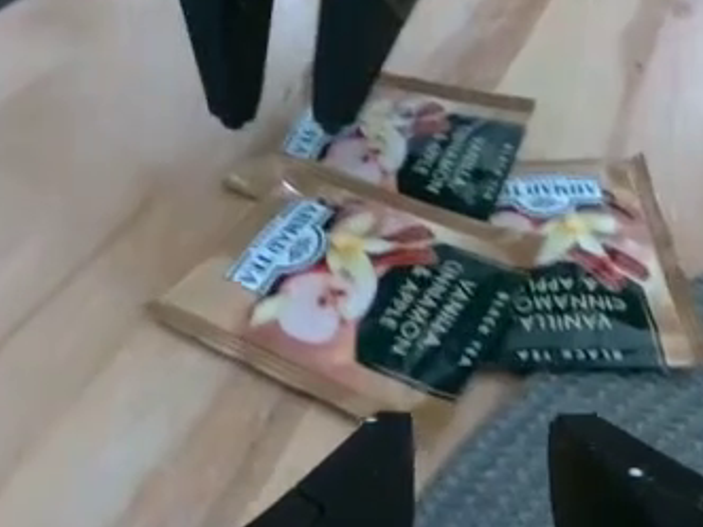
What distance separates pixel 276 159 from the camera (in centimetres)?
20.8

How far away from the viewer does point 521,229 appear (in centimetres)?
18.4

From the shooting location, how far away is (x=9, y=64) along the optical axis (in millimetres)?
249

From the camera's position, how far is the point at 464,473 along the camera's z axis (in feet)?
0.455

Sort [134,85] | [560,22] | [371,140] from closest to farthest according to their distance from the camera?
[371,140]
[134,85]
[560,22]

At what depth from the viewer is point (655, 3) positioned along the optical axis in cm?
29.0

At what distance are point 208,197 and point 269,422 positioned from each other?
77 mm

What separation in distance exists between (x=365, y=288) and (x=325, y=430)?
0.132 ft

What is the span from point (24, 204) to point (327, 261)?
0.287 ft

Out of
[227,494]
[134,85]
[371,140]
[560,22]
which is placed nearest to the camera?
[227,494]

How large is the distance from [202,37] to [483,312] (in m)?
0.095

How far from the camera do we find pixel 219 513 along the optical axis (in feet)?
0.441

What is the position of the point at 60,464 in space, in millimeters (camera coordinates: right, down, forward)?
(-59, 41, 143)

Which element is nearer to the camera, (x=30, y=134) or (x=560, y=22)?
(x=30, y=134)

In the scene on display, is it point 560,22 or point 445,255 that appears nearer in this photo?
point 445,255

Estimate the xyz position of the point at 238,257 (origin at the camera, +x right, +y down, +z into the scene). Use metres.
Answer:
(-0.029, -0.001, 0.184)

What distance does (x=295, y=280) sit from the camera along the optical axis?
6.98 inches

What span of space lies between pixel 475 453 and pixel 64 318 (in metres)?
0.102

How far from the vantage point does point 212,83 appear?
17.5 centimetres

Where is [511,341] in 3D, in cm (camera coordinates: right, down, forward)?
(3.8, 1.9, 16.1)

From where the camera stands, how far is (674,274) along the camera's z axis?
0.176 metres

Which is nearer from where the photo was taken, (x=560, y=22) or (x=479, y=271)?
(x=479, y=271)

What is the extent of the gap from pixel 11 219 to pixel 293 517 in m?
0.158
